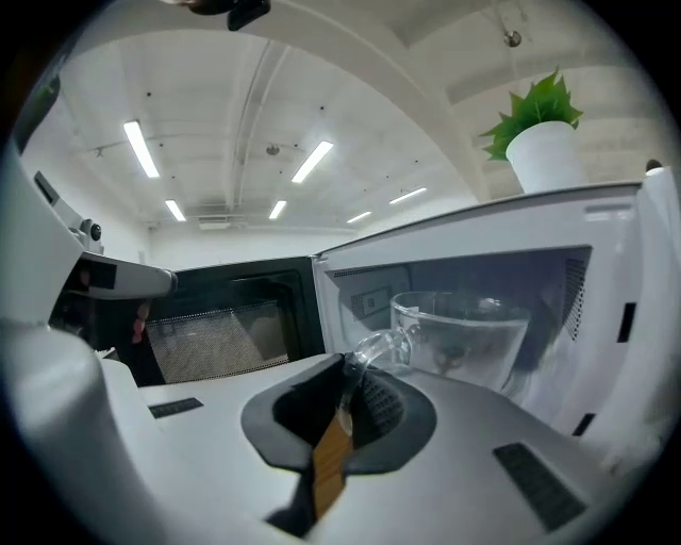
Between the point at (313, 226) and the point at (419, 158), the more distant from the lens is the point at (313, 226).
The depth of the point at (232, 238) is 16.3 feet.
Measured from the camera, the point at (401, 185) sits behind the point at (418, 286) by 14.7 feet.
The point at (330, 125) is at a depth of 8.0 feet.
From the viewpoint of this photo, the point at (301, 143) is 9.2 feet away.
